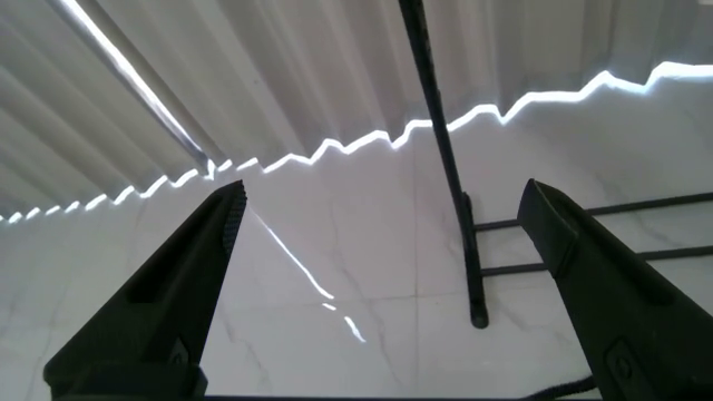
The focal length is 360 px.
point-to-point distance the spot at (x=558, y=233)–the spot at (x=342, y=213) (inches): 38.1
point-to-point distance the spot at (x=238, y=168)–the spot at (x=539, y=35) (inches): 44.3
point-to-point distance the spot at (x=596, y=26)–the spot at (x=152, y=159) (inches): 62.9
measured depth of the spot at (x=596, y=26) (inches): 38.7
